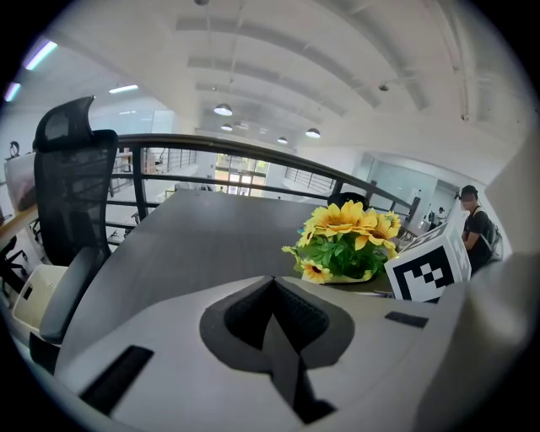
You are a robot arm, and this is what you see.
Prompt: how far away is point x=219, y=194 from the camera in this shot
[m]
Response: Estimated at 0.604 meters.

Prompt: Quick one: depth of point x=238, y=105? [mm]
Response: Depth: 4315 millimeters.

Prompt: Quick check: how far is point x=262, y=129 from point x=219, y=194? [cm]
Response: Best guess: 643.8 centimeters.

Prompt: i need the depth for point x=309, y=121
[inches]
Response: I'd estimate 200.3 inches.

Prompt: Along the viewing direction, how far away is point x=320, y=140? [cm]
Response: Approximately 518.8 centimeters.

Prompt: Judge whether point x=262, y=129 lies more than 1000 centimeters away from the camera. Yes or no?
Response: no

